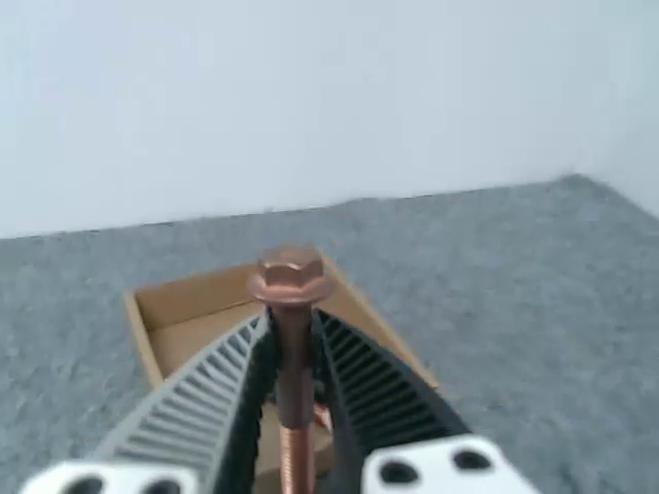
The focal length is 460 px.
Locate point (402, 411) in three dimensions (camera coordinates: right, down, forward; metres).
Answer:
(0.013, 0.029, 0.085)

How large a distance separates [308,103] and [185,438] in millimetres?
410

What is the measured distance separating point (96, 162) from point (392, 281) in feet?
0.93

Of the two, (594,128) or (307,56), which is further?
(594,128)

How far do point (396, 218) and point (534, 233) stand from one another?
0.516 ft

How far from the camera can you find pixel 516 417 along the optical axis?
0.33 m

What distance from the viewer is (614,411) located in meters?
0.35

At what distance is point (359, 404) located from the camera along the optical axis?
88mm

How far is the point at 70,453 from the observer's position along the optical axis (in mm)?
251

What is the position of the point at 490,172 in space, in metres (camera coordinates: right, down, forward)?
(0.212, -0.103, 0.610)

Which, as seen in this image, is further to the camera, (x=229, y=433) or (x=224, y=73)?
(x=224, y=73)

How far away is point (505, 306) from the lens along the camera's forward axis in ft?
1.38

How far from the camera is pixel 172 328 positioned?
0.34 meters

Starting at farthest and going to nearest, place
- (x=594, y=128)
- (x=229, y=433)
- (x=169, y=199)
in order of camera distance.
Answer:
1. (x=594, y=128)
2. (x=169, y=199)
3. (x=229, y=433)

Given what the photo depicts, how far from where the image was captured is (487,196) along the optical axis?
0.57 m

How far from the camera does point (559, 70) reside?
0.55 m

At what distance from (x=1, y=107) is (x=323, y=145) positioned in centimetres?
27.8

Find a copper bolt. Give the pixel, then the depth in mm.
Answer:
(289, 277), 110 mm
